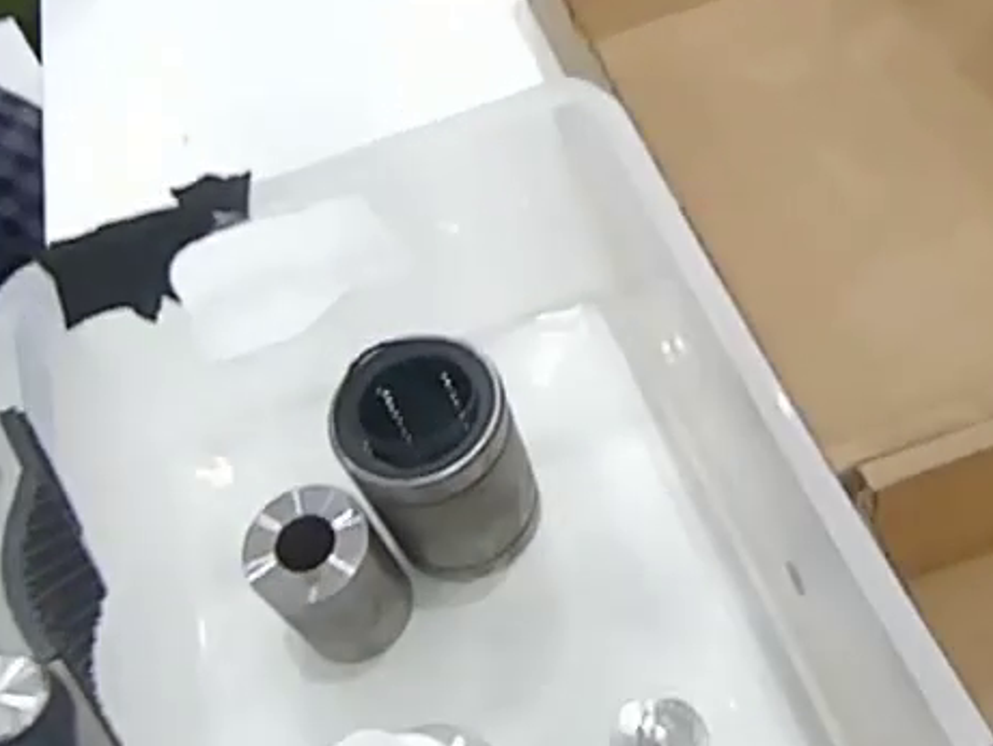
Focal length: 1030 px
<question>Say the depth of the cylinder near (319, 568). Tell me briefly.</question>
<answer>Depth: 29.2 centimeters.</answer>
<question>Guess the length of the sleeve near (429, 456). Tell me briefly.</question>
<answer>Around 8.1 centimeters, longest side.</answer>
